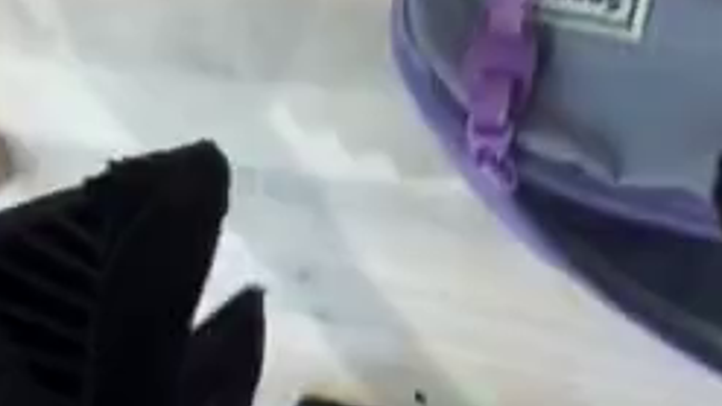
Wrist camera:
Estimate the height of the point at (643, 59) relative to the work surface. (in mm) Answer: It's 67 mm up.
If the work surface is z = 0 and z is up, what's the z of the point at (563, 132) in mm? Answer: It's 83 mm up.
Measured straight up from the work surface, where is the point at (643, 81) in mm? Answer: Its height is 71 mm.
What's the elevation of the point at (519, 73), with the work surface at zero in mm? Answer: It's 77 mm up.
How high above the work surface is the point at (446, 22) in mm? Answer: It's 68 mm up.
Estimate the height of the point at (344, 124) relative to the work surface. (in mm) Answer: Its height is 0 mm.
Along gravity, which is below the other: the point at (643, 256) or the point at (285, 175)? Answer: It's the point at (285, 175).
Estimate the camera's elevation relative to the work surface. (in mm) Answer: The camera is at 285 mm.
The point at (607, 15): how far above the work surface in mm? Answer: Its height is 61 mm.
